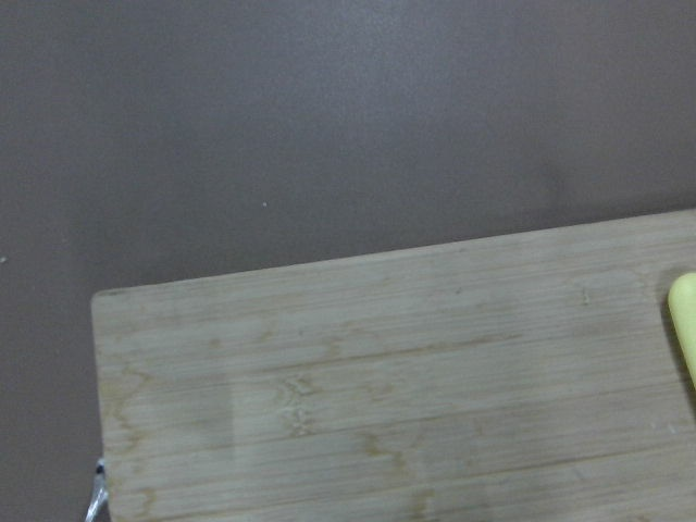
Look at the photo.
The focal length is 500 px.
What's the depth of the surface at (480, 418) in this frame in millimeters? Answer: 188 mm
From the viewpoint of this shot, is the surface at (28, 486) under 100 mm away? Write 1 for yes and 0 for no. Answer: 0
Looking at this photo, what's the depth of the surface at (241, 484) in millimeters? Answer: 185 mm
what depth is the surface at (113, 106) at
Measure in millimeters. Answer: 217 mm
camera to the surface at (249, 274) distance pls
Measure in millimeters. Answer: 195 mm
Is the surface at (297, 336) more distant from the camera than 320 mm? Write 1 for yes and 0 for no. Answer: 0
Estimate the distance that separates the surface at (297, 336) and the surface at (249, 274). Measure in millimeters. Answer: 30 mm
